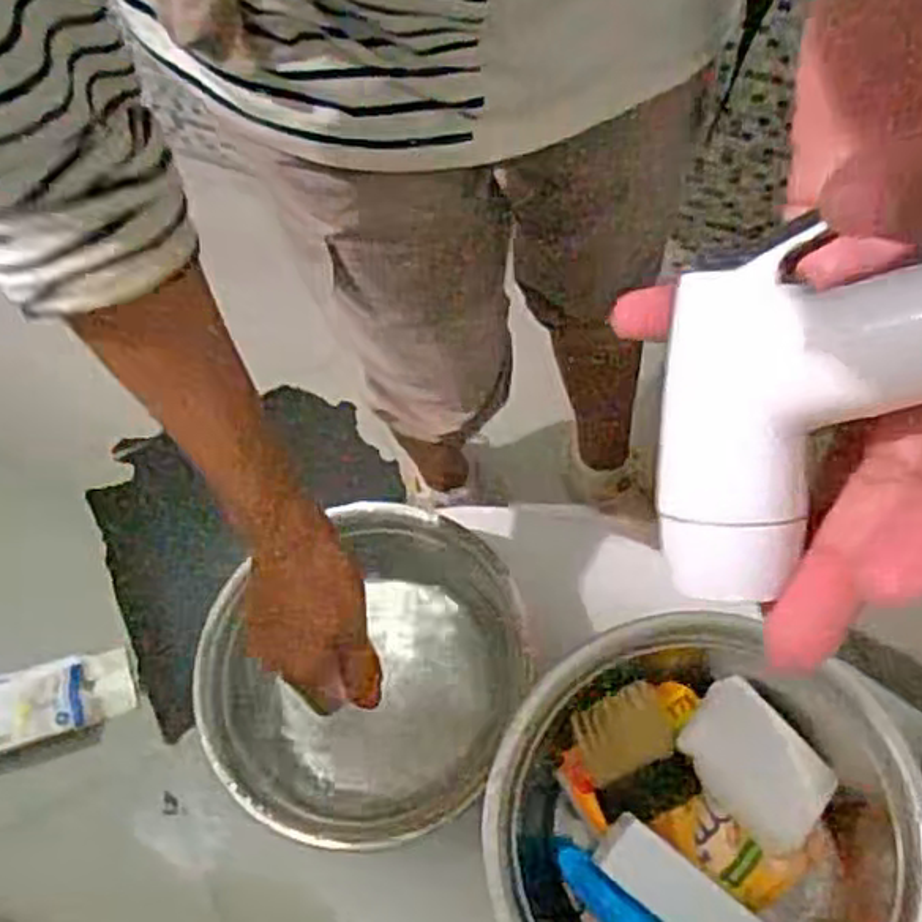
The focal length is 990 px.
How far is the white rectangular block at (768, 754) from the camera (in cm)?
66.4
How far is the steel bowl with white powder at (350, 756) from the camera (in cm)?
70.7
